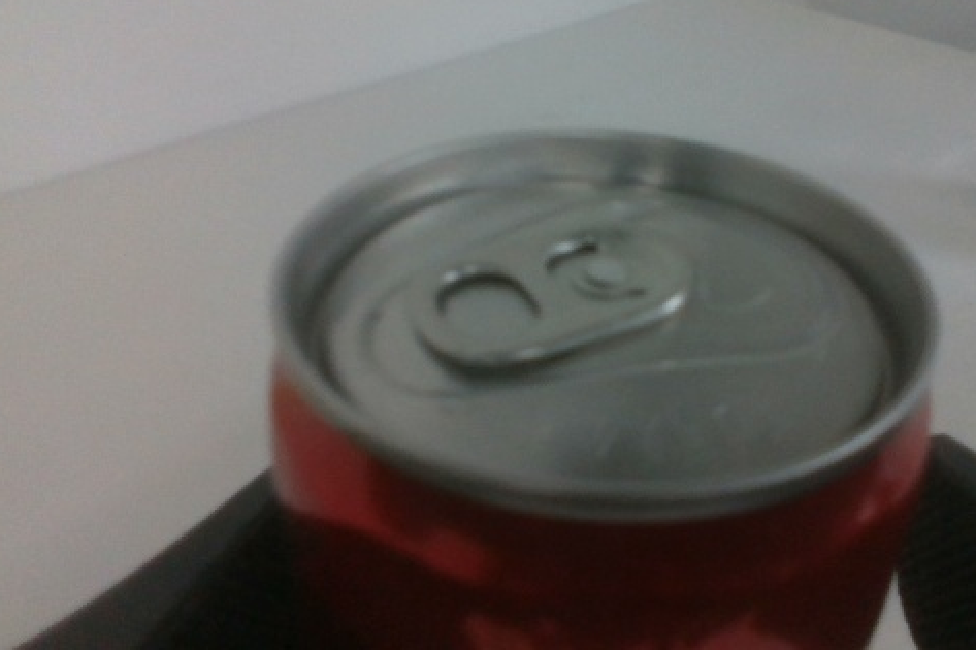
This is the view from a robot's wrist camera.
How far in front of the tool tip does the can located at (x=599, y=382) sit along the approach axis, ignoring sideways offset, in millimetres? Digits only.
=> 132
